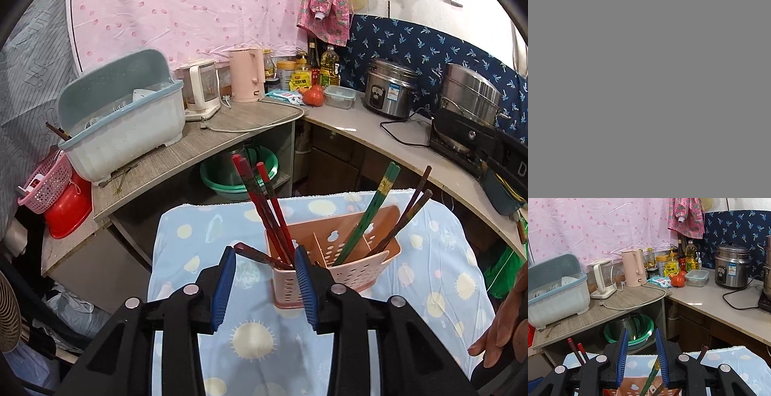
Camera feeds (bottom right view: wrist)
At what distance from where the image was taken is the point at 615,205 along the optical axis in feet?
2.64

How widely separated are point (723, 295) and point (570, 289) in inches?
31.51

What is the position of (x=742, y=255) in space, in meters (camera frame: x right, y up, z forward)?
(0.551, 0.242, 0.660)

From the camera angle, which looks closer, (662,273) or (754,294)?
(754,294)

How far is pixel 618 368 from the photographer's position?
7.2 cm

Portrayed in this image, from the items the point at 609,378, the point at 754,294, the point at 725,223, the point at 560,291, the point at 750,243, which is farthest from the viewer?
the point at 725,223

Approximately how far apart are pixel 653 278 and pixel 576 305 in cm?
57.2

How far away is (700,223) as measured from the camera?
3.244ft

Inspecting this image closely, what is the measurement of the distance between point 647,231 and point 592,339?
37.59 inches

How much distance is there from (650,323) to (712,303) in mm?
448

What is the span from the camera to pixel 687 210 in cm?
91.7

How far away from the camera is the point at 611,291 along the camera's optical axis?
833 mm

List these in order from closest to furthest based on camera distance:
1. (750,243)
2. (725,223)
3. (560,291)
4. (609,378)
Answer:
(609,378) < (560,291) < (750,243) < (725,223)

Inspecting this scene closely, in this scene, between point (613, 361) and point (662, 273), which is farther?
point (662, 273)

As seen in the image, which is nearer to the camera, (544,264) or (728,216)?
(544,264)

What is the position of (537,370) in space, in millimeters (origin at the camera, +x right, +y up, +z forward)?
(-610, -408, 490)

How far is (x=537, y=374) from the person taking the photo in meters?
0.49

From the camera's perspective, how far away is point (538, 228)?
0.56m

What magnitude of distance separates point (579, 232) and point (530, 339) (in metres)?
0.72

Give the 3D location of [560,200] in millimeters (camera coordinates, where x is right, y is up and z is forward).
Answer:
(-534, 599, 562)

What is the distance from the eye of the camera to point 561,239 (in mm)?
675

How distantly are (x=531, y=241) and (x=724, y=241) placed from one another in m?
1.38

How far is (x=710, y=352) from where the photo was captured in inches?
16.82
